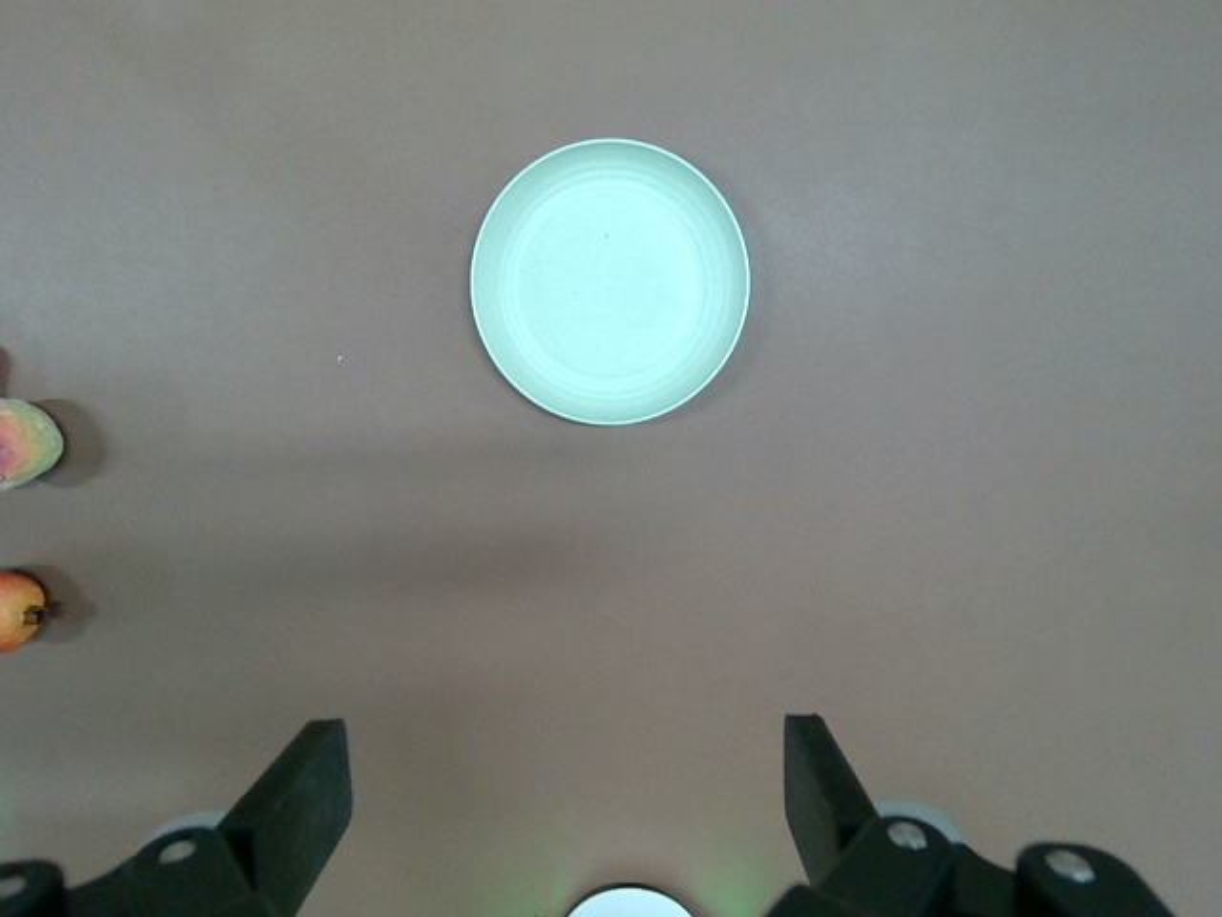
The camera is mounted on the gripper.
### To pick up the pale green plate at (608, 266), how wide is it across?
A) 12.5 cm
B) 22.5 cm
B

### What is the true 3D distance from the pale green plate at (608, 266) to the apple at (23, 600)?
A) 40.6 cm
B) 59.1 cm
B

